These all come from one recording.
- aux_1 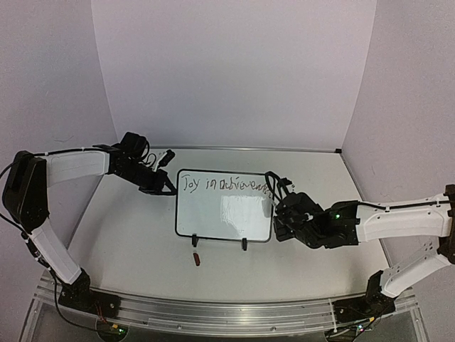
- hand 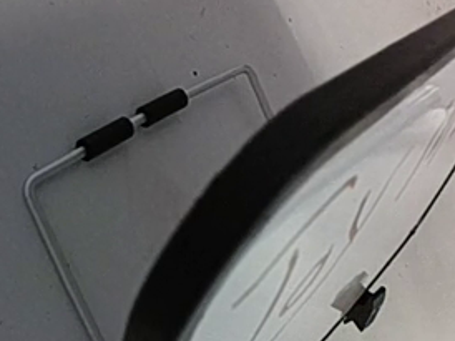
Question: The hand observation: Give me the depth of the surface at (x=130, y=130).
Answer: 252 millimeters

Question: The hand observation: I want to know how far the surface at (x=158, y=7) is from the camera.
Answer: 290 millimeters

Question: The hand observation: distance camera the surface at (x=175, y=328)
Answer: 47 millimeters

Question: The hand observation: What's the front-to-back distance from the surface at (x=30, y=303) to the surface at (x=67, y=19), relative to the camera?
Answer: 39 millimeters

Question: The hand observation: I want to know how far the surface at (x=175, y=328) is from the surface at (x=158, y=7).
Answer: 264 millimeters

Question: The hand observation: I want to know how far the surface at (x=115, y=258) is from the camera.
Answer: 242 millimeters

